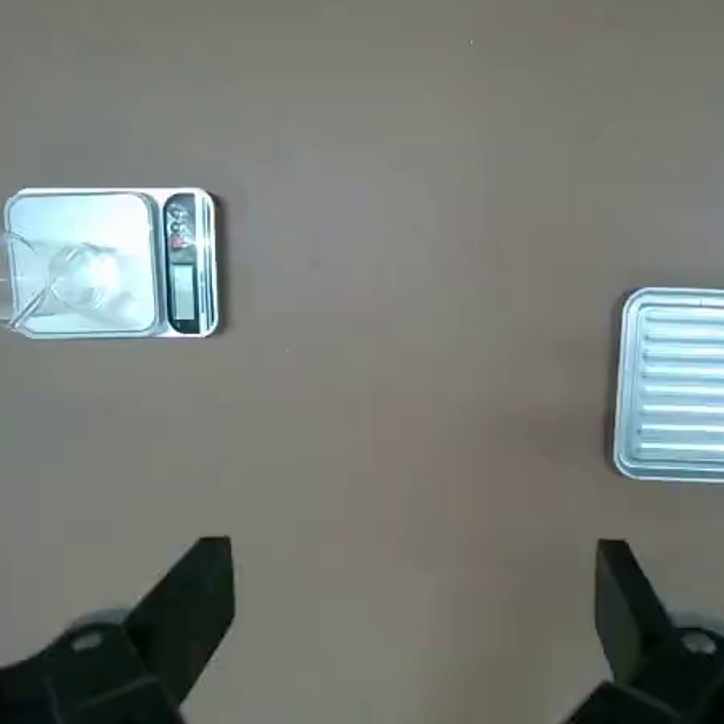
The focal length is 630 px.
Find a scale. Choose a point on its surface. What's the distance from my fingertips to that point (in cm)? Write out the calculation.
Where the fingertips would meet: pixel (419, 549), depth ≈ 15.6 cm
Scale: pixel (151, 238), depth ≈ 61.5 cm
Forward = object depth - fingertip depth = 61.5 - 15.6 = 45.9 cm
Right of the fingertips ≈ -29.0 cm
Down from the fingertips ≈ -15.9 cm
Distance = sqrt(forward^2 + right^2 + down^2) = sqrt(45.9^2 + (-29.0)^2 + (-15.9)^2) = 56.6 cm
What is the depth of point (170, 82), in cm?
61.6
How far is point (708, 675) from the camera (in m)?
0.088
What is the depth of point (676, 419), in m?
0.643
